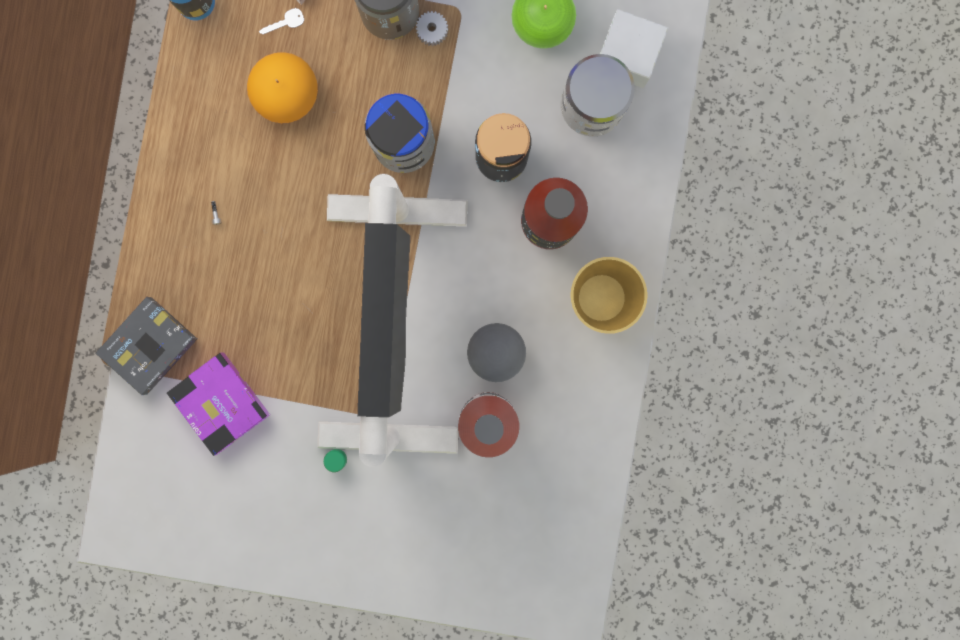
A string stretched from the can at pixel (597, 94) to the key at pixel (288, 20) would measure 0.4 meters.
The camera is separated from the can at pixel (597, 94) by 1.5 meters.
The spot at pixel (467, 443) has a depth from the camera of 1.5 meters.
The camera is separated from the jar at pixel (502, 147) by 1.5 meters.
